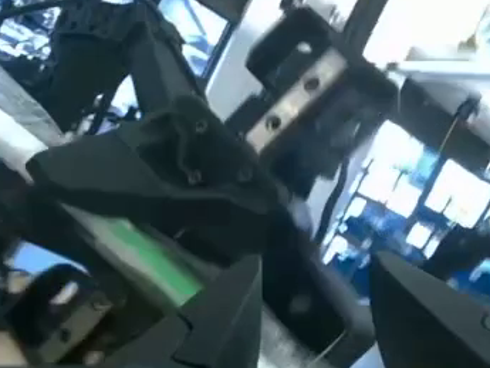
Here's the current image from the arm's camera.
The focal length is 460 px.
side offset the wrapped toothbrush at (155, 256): left by 4.8 centimetres
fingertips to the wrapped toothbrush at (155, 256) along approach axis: 2.9 centimetres
